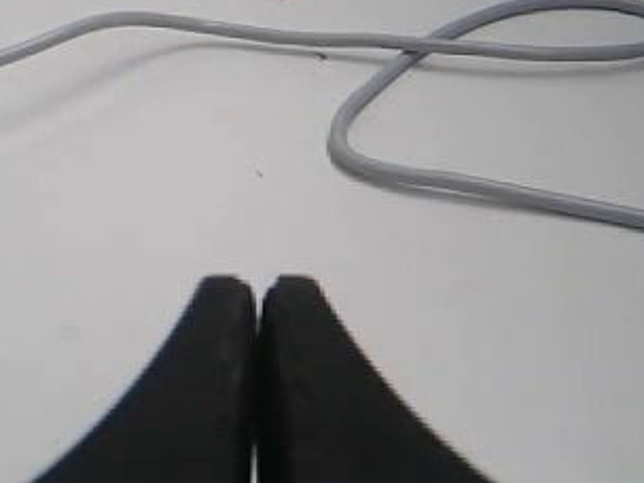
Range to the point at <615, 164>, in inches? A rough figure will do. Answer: About 17 inches.
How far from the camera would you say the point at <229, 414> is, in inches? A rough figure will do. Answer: The point at <229, 414> sits about 3 inches away.
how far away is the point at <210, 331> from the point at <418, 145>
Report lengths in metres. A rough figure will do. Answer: Roughly 0.35 metres in a straight line.
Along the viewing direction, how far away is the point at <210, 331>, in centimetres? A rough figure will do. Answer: About 10 centimetres.
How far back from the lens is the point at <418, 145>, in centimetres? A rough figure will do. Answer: Roughly 44 centimetres.
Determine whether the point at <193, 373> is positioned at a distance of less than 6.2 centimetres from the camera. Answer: No
